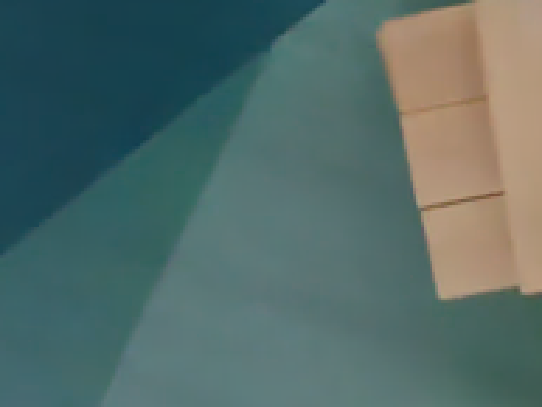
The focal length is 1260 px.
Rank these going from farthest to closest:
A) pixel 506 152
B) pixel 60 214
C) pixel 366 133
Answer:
pixel 60 214, pixel 366 133, pixel 506 152

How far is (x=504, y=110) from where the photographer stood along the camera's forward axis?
0.312 meters

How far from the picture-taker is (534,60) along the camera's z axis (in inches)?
12.13

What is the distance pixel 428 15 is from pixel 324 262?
9.4 cm

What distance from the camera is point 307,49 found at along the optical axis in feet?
1.246

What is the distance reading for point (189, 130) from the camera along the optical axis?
391 mm

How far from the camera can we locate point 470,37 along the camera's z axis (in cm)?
32.2

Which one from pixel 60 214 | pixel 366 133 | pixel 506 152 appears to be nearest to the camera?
pixel 506 152

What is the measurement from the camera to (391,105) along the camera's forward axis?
1.235ft

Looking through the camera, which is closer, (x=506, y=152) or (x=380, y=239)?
(x=506, y=152)

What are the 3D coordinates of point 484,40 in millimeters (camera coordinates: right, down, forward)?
(52, -40, 311)

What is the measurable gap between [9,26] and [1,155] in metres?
0.039

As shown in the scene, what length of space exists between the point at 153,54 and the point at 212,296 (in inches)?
2.94

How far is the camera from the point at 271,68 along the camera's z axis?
0.383 meters

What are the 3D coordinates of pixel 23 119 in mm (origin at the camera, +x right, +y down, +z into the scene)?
(-72, -26, 402)

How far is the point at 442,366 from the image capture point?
0.385 meters

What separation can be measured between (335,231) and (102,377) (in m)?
0.085

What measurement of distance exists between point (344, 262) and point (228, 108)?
0.058m

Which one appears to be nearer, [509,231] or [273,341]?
[509,231]

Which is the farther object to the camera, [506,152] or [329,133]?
[329,133]

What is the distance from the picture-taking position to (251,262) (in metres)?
0.393

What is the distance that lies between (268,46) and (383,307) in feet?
0.281

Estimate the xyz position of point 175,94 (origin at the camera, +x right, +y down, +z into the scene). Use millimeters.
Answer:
(-28, -33, 391)
